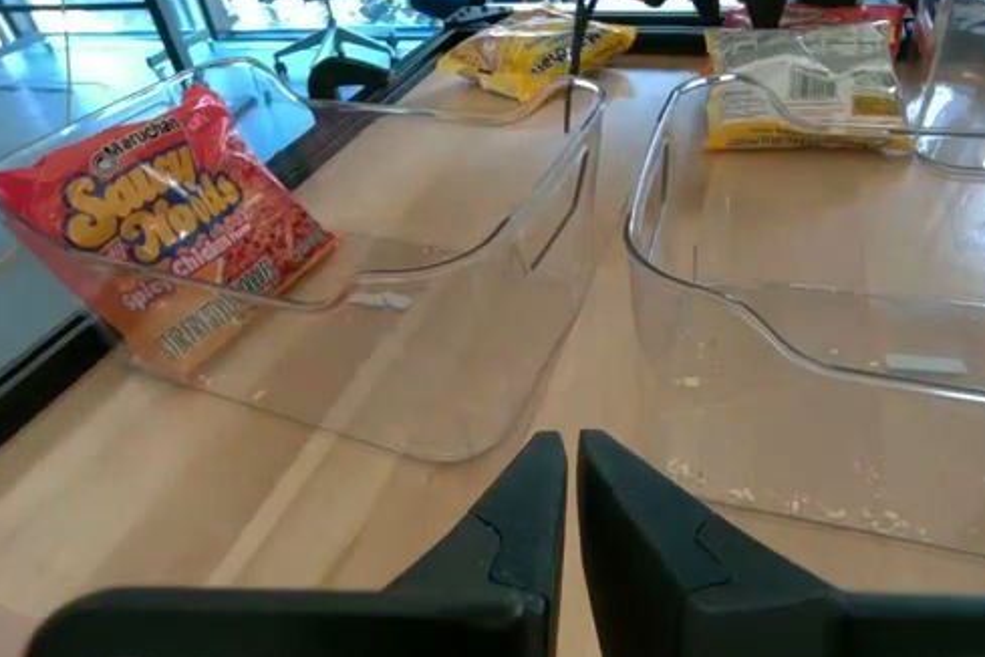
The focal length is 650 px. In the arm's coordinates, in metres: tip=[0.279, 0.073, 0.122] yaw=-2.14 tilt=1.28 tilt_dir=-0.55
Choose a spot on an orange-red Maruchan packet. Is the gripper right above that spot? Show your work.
Orange-red Maruchan packet: at (158, 196)
Spot straight below the gripper: below the picture
Error right in the picture ≈ -0.185 m
Error up in the picture ≈ 0.221 m
Picture right, in the arm's axes = (cos(yaw), sin(yaw)) = (cos(-2.14), sin(-2.14)) = (-0.539, -0.842)
Picture up, in the arm's axes = (-sin(yaw), cos(yaw)) = (0.842, -0.539)
Move = error right × picture right + error up × picture up = -0.185 × (-0.539, -0.842) + 0.221 × (0.842, -0.539) = (0.286, 0.037) m
New position = tip + move = (0.279, 0.073) + (0.286, 0.037) = (0.565, 0.110) m
Length of the move = √(0.286² + 0.037²) = 0.288 m
Lined up (within 0.02 m)? 0.288 ≥ 0.02, so no
